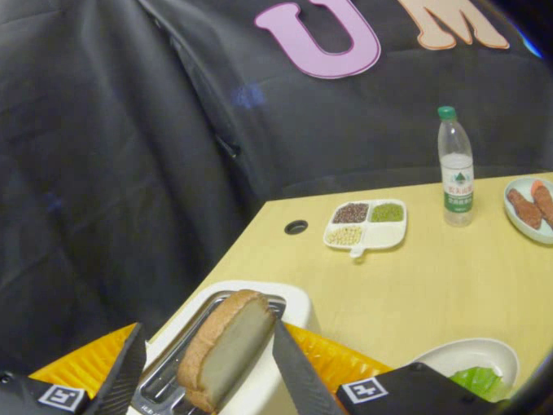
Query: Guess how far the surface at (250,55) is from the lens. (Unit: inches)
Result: around 29.4 in
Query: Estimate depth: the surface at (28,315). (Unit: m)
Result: around 0.332 m
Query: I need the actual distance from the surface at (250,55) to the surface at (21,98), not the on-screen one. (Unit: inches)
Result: around 27.2 in
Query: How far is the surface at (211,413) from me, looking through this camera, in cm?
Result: around 11.7 cm
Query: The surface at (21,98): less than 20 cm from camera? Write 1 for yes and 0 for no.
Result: 0
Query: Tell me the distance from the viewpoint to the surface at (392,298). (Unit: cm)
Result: around 35.7 cm
